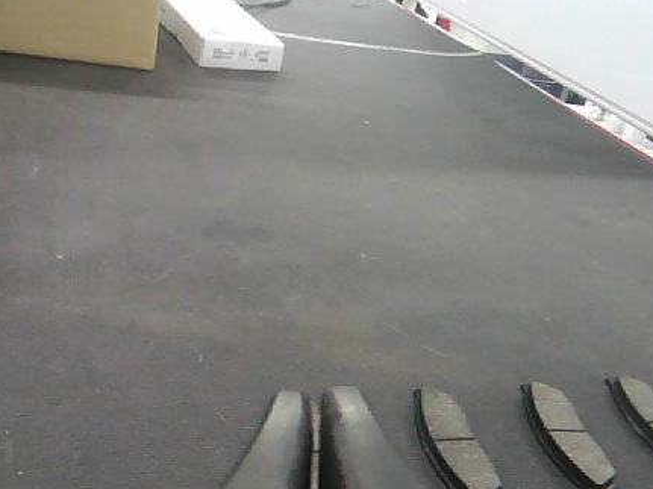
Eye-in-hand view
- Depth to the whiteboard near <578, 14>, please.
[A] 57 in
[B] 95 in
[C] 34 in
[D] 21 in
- A
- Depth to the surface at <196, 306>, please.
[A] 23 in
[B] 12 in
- A
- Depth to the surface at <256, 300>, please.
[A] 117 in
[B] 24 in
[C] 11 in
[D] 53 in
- B
